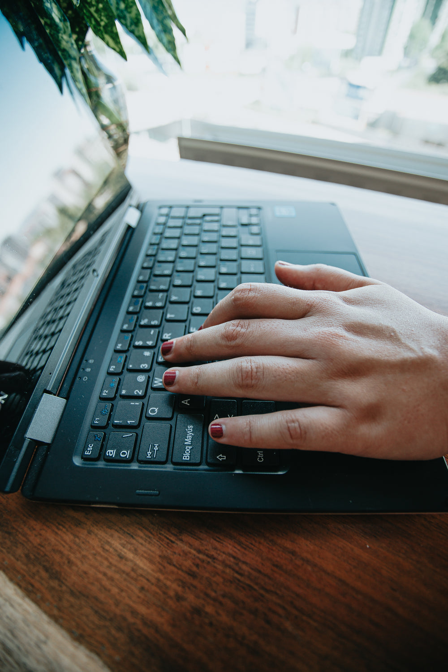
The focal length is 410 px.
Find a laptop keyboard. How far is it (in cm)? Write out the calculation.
Position in the image: (167, 315)
Edge pixels: (153, 464), (208, 208)
Span in the image = sqrt((208 - 153)^2 + (464 - 208)^2) = 262 px
Real span: about 16.9 cm
Depth = focal length * real span / span in the image = 410 * 16.9 / 262 = 26.4 cm
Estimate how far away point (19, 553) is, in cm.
19.1
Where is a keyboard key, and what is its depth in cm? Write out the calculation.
Position in the image: (188, 440)
Edge pixels: (185, 466), (190, 415)
Span in the image = sqrt((190 - 185)^2 + (466 - 415)^2) = 51 px
Real span: about 2.7 cm
Depth = focal length * real span / span in the image = 410 * 2.7 / 51 = 21.7 cm
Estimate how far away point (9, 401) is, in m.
0.214
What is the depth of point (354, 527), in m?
0.197
